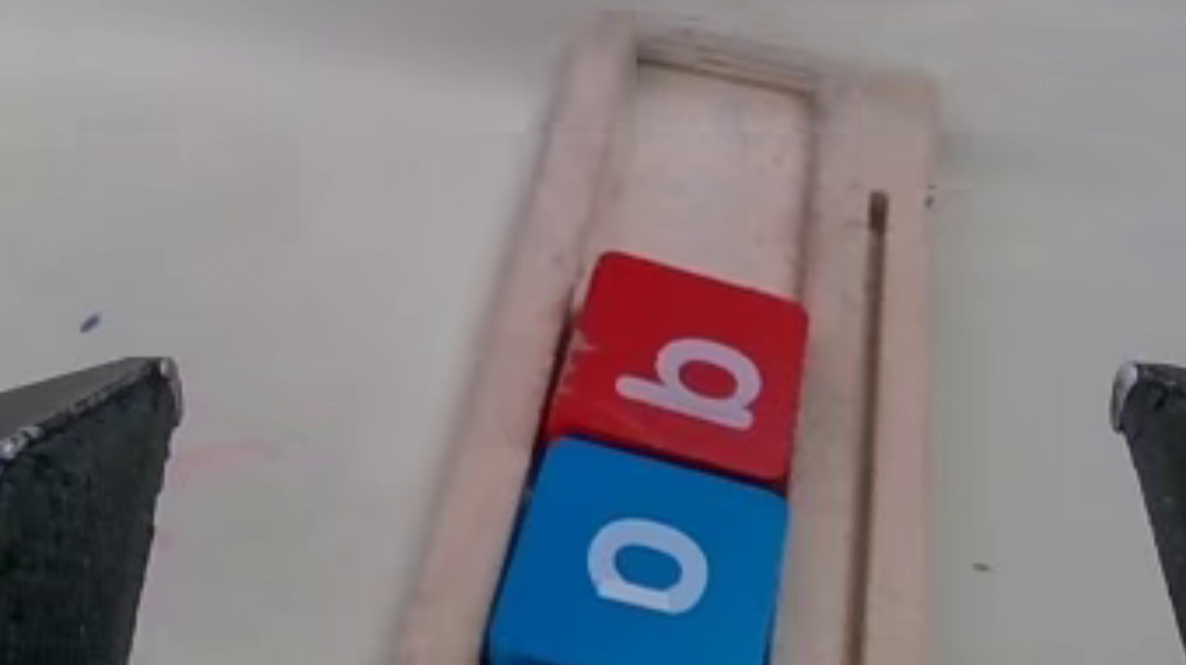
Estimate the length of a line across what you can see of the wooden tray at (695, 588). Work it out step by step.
Physical size: about 6.2 cm
Edges: (425, 565), (924, 608)
Size in pixels = sqrt((924 - 425)^2 + (608 - 565)^2) = 501 px
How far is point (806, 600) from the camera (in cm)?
16.9
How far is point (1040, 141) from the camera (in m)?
0.236
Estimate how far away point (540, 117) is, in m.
0.227
